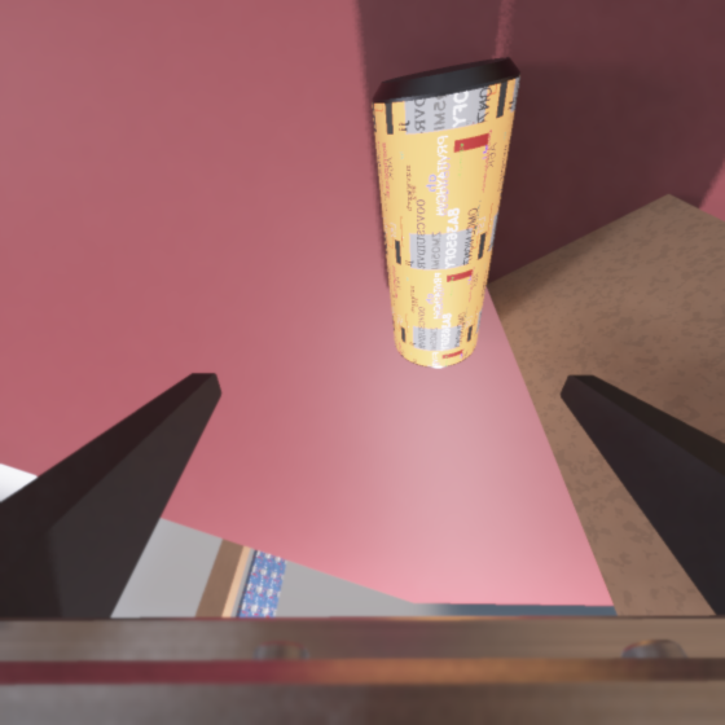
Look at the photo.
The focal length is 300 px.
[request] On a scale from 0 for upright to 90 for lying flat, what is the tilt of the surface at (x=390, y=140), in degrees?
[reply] 40
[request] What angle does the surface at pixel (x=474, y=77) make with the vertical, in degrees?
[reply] 42
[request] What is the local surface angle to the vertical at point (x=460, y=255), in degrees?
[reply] 74
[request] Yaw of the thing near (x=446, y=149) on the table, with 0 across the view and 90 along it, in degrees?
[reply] 82
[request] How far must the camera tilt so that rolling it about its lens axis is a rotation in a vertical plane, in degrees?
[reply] 44
